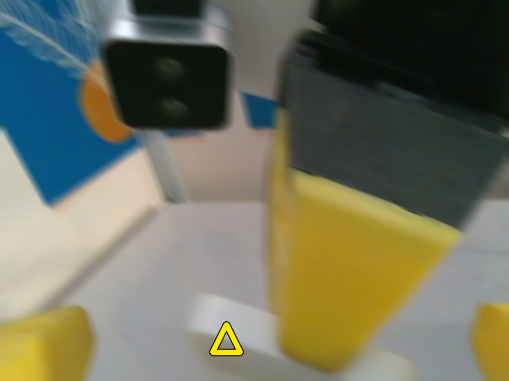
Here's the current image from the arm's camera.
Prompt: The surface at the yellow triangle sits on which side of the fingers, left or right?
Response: Left

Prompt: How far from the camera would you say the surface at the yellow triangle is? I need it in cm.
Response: 8.3 cm

